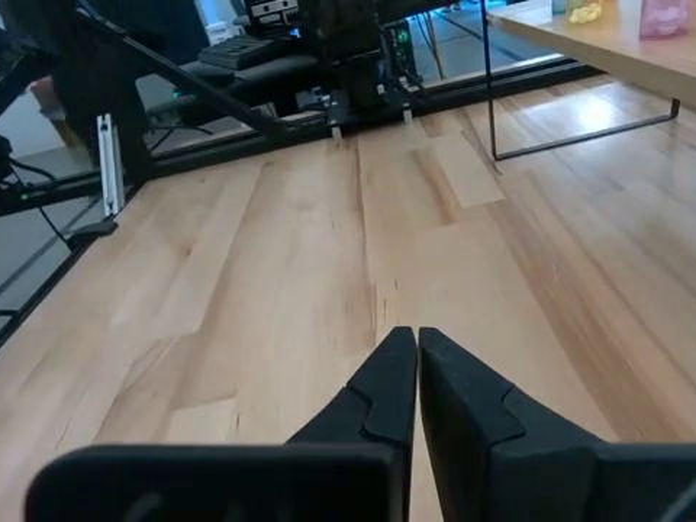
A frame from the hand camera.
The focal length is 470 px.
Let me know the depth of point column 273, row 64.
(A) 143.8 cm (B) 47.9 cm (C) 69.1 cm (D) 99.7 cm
D
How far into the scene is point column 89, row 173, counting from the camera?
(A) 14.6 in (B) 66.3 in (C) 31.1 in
C
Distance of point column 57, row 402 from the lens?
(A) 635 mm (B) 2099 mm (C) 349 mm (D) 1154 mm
C
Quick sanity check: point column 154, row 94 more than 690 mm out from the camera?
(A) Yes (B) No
A
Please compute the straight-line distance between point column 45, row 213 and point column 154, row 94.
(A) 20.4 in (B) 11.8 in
B
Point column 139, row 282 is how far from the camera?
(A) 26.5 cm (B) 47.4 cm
B
